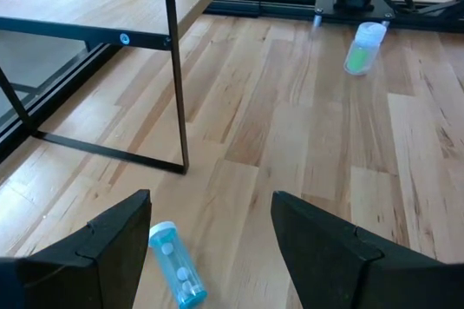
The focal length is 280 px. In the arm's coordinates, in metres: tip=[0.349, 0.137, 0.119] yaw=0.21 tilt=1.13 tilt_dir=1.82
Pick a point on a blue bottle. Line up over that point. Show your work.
Blue bottle: at (188, 291)
Going straight down, the gripper lands at: (218, 307)
Gap right in the picture ≈ -0.021 m
Gap up in the picture ≈ 0.008 m
Picture right, in the arm's axes = (cos(yaw), sin(yaw)) = (cos(0.21), sin(0.21)) = (0.978, 0.208)
Picture up, in the arm's axes = (-sin(yaw), cos(yaw)) = (-0.208, 0.978)
Move = gap right * picture right + gap up * picture up = -0.021 * (0.978, 0.208) + 0.008 * (-0.208, 0.978) = (-0.022, 0.003) m
Goal = tip + move = (0.349, 0.137) + (-0.022, 0.003) = (0.327, 0.140) m
Length of the move = sqrt((-0.022)^2 + 0.003^2) = 0.022 m
Lined up already (within 0.02 m)? 0.022 >= 0.02, so no
